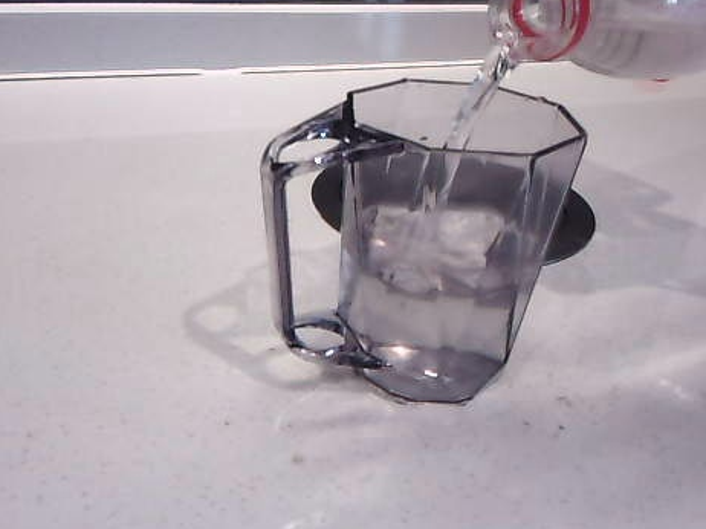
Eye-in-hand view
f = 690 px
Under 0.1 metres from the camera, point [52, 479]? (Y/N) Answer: N
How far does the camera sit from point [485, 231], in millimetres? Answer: 219 millimetres
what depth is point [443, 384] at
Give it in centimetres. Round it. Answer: 26 centimetres
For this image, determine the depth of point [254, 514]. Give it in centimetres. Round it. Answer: 21 centimetres
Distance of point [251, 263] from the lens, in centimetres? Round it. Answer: 34 centimetres
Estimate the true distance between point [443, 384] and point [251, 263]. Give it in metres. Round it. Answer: 0.13 metres
